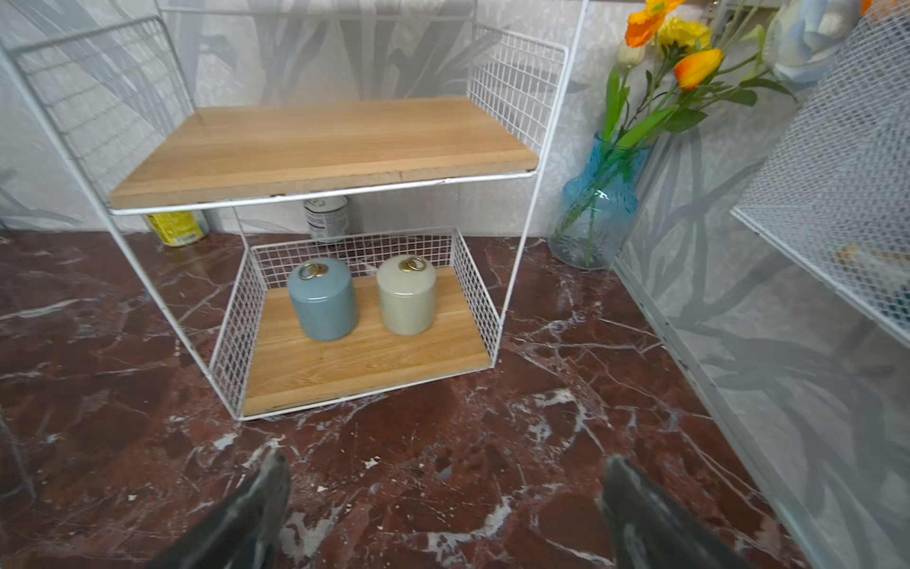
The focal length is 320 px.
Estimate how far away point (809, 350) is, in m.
0.366
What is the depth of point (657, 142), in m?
0.554
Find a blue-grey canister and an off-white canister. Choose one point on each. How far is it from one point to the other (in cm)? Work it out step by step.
Blue-grey canister: pixel (320, 285), depth ≈ 37.2 cm
Off-white canister: pixel (405, 277), depth ≈ 38.7 cm
Difference across the image ≈ 9.8 cm
Depth difference = 38.7 - 37.2 = 1.5 cm
Distance = sqrt(difference across the image^2 + depth difference^2) = sqrt(9.8^2 + 1.5^2) = 9.9 cm
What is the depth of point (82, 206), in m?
0.584
